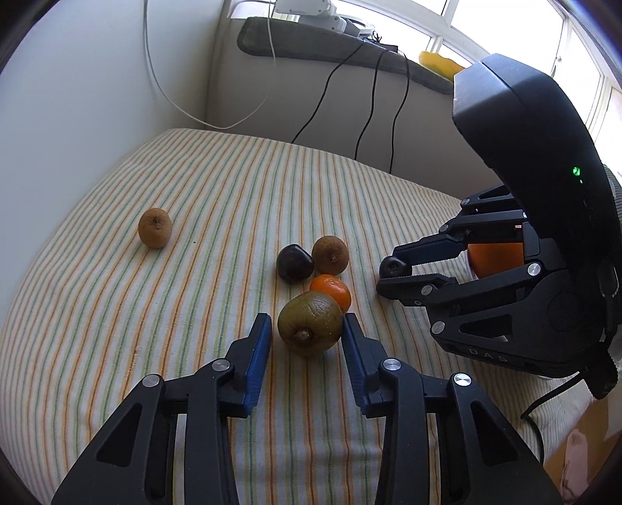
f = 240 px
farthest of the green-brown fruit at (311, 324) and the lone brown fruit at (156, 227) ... The lone brown fruit
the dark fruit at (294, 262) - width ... 0.023 meters
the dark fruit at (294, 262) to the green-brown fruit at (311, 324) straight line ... 0.049 meters
